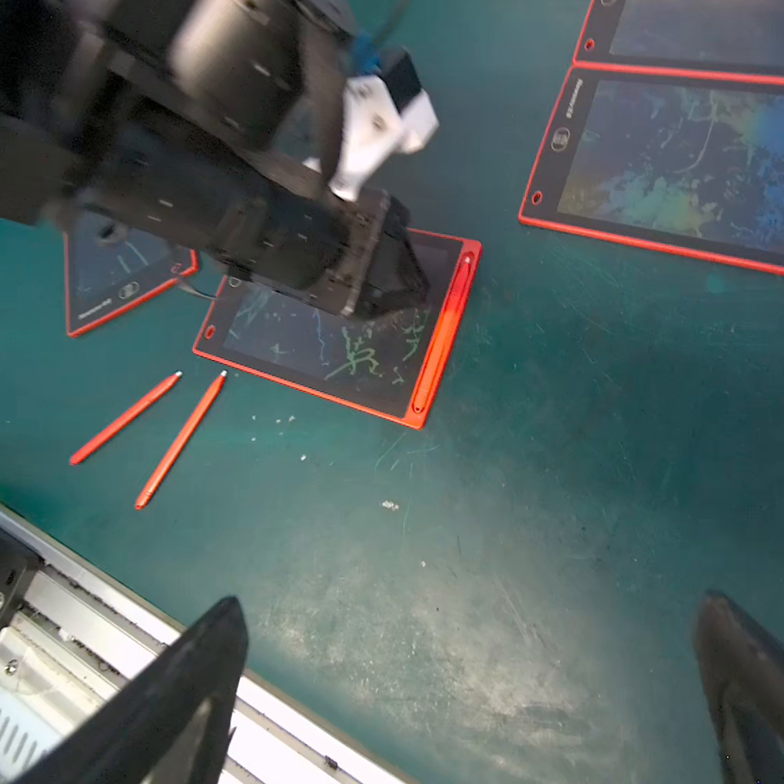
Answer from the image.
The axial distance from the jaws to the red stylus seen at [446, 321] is 27 centimetres.
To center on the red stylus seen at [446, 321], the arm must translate left.
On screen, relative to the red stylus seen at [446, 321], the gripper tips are lower.
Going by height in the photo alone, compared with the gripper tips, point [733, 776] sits lower.
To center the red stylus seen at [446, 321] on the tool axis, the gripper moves 2 centimetres left and 4 centimetres down.
